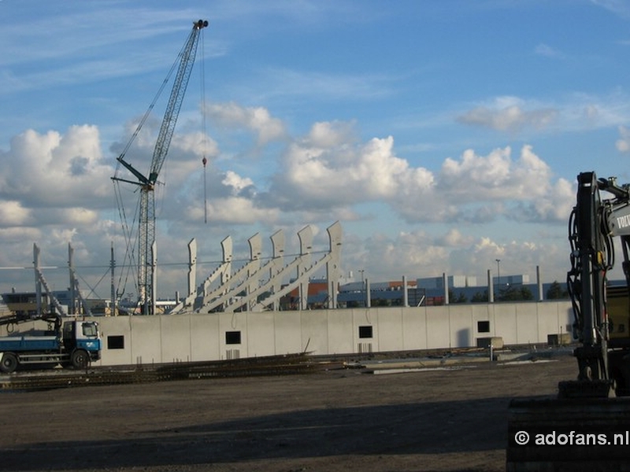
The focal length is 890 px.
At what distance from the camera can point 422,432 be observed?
60.8ft

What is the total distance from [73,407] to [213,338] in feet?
75.6

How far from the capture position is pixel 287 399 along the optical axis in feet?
89.7

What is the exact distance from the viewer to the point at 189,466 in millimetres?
15086

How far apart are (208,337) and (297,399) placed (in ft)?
77.5

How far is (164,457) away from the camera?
1630cm

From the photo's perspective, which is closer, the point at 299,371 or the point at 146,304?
the point at 299,371

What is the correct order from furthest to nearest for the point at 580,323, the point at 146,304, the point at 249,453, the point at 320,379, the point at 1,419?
1. the point at 146,304
2. the point at 320,379
3. the point at 1,419
4. the point at 249,453
5. the point at 580,323

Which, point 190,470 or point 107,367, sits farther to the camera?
point 107,367

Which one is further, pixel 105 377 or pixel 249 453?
pixel 105 377

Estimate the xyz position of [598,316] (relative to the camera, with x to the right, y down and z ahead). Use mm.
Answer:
(4322, 1229, 13523)

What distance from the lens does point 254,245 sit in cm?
6562

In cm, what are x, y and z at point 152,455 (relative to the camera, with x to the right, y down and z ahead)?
(-302, 408, 1648)

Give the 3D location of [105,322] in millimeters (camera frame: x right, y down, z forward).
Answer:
(-11593, 4825, 49250)

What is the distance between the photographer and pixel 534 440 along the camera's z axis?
11711 millimetres

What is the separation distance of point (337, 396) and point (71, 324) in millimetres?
22480

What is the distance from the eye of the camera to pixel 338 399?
2661cm

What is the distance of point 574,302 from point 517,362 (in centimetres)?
2886

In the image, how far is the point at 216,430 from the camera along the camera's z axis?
19938 mm

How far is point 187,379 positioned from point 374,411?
16.1m

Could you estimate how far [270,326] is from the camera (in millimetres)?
51031

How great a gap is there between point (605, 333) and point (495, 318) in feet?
141

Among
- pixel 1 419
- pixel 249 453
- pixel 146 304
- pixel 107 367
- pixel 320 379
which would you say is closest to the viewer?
pixel 249 453
